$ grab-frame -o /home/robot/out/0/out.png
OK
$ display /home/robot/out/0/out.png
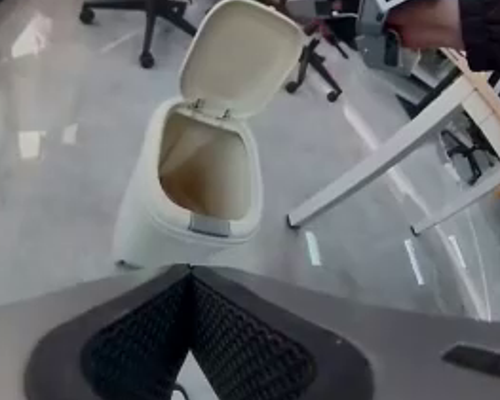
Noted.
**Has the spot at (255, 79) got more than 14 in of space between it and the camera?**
yes

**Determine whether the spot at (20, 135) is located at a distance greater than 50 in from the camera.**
no

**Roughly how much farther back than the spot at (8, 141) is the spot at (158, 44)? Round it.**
21 in

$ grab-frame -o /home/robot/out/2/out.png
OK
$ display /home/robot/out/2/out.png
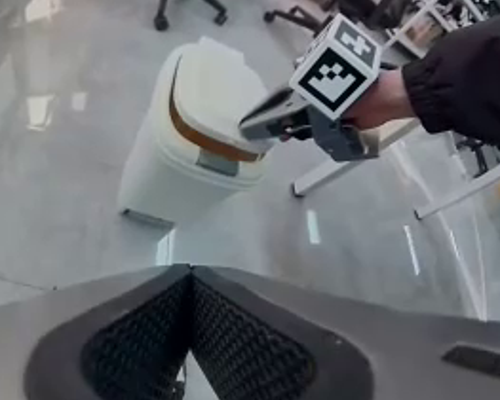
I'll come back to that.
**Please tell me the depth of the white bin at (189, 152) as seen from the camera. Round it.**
16 in

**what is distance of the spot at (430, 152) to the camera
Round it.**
82 in

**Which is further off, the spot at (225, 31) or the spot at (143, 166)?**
the spot at (225, 31)

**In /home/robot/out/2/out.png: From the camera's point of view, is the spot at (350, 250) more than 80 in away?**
no

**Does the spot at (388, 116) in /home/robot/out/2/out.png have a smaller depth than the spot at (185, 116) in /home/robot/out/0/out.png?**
yes

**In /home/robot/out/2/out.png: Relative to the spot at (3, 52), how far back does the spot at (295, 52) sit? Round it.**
38 in

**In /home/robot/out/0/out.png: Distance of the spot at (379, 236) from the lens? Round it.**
54 in

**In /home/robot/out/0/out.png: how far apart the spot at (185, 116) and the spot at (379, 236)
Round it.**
45 in

